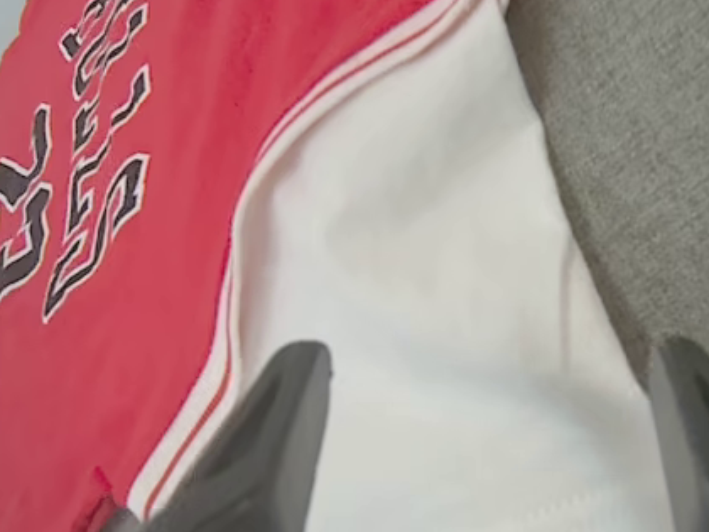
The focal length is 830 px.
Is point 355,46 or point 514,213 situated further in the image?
point 355,46

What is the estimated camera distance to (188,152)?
0.809 ft

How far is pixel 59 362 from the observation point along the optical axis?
0.282 m

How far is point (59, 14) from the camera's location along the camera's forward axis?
0.417m

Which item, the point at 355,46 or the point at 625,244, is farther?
the point at 355,46

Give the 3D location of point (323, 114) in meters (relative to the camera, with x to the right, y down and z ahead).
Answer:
(-0.006, -0.031, 0.180)

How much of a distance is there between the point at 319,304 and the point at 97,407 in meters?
0.106

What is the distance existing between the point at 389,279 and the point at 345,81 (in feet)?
0.137

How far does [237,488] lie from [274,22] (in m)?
0.167

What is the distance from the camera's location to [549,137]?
0.496 feet

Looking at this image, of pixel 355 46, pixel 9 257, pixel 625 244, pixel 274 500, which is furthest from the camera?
pixel 9 257

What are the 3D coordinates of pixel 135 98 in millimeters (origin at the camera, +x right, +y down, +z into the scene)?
(-68, -53, 291)

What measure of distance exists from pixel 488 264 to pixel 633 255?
0.026 m

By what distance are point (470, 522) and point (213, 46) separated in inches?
6.41

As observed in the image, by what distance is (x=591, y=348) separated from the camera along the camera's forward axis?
13.0cm

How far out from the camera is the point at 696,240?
12.3 centimetres

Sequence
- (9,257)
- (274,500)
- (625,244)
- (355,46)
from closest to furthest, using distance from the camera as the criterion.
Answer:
1. (274,500)
2. (625,244)
3. (355,46)
4. (9,257)

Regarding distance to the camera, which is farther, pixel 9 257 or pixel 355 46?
pixel 9 257

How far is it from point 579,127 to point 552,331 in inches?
1.50

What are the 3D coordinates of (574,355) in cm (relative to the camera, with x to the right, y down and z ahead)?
(3.6, 1.4, 13.1)

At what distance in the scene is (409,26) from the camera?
170 mm

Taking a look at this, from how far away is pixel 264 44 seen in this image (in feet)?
0.760

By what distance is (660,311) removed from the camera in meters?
0.125
